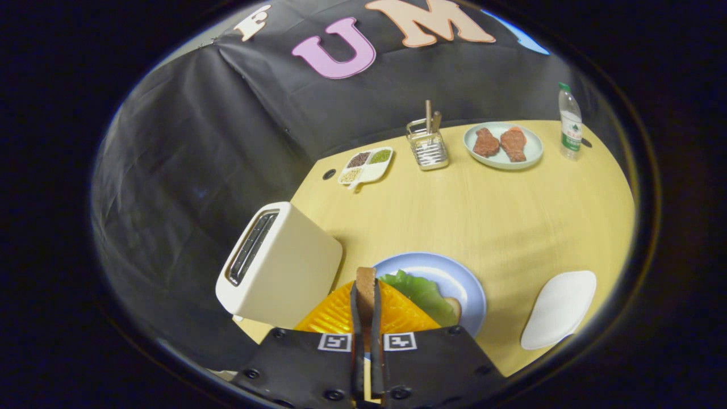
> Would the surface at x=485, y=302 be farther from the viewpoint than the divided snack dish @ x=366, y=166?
nope
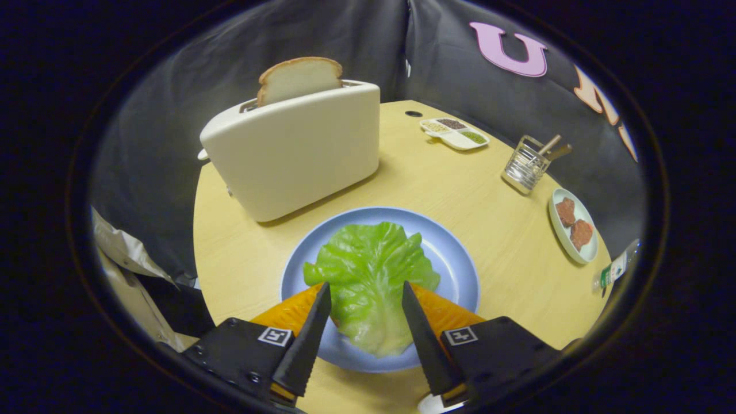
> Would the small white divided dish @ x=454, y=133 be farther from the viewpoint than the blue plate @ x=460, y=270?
yep
